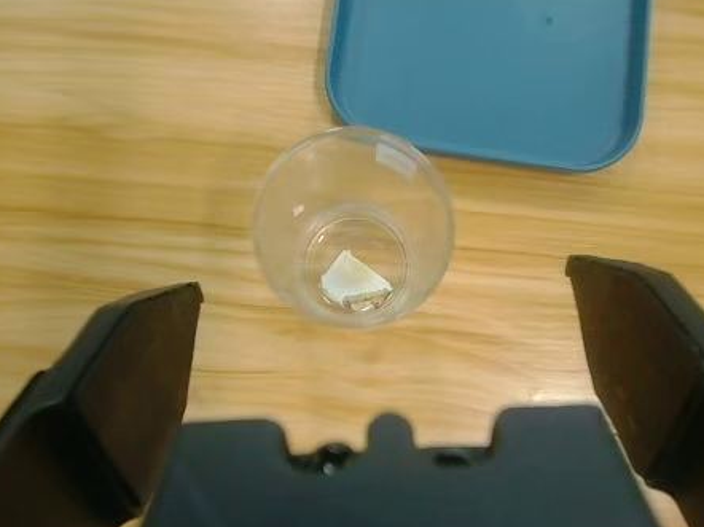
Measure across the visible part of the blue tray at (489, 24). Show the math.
Actual size ≈ 17.1 cm
Opposite edges: (334, 20), (647, 41)
Size in pixels = √((647 − 334)² + (41 − 20)²) = 314 px
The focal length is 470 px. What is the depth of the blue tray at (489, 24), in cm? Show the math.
Distance = focal length × actual size / size in pixels = 470 × 17.1 / 314 = 25.6 cm
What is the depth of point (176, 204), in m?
0.24
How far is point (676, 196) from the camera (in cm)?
25.7
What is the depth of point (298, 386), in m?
0.24
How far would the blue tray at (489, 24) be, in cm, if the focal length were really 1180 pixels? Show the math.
Distance = focal length × actual size / size in pixels = 1180 × 17.1 / 314 = 64.3 cm
